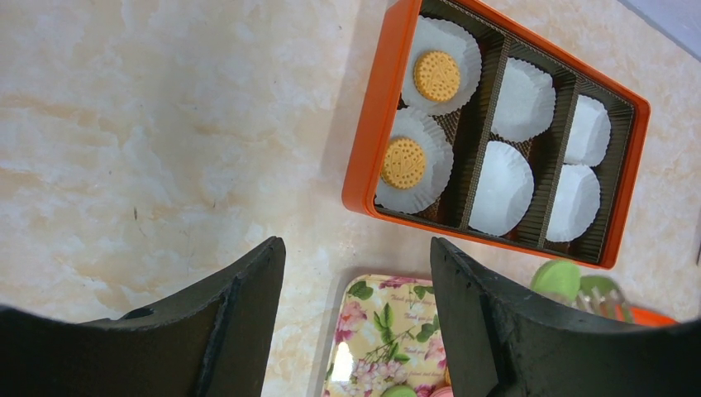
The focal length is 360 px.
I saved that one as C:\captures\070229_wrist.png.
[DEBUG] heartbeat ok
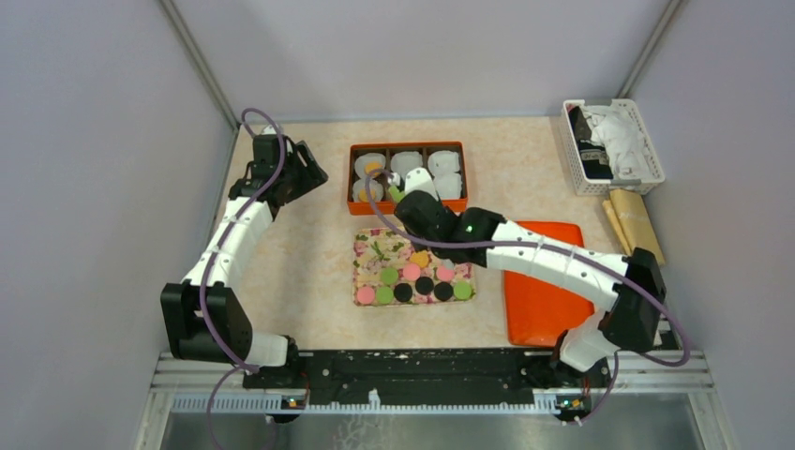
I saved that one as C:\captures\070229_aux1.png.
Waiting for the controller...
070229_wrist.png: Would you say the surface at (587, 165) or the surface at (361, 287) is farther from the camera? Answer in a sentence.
It would be the surface at (587, 165).

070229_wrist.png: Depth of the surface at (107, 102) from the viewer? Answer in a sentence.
Its depth is about 25.6 centimeters.

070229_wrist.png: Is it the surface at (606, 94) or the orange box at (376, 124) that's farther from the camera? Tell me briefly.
The surface at (606, 94).

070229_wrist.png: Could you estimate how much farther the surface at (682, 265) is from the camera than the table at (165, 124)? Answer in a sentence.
The surface at (682, 265) is farther by 29.0 centimeters.

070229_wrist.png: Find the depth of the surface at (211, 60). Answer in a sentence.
That's 28.0 centimeters.

